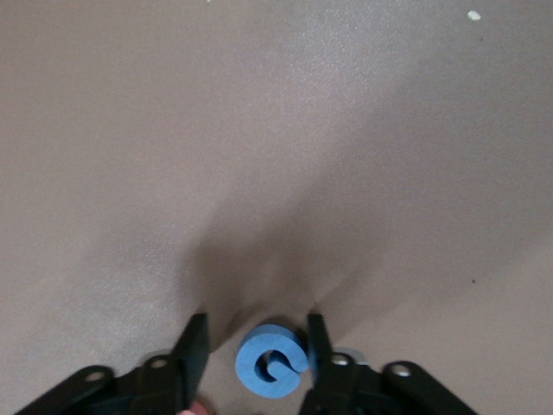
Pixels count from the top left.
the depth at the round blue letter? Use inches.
Around 6 inches.
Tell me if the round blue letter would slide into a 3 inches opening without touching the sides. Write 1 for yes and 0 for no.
1
